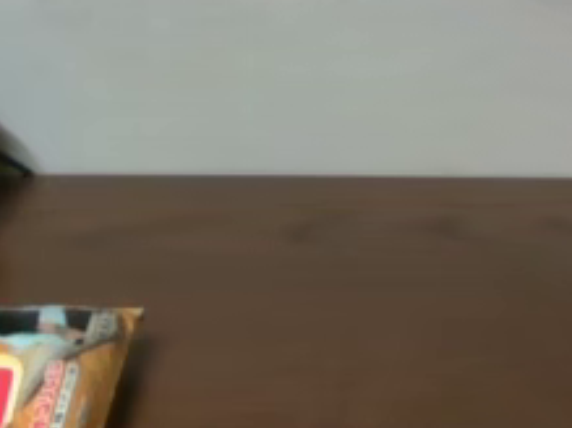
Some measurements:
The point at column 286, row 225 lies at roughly 544 mm from the camera.
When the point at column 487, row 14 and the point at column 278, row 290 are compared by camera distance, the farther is the point at column 487, row 14.
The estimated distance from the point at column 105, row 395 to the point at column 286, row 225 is 226 mm.
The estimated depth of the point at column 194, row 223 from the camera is 548 mm.
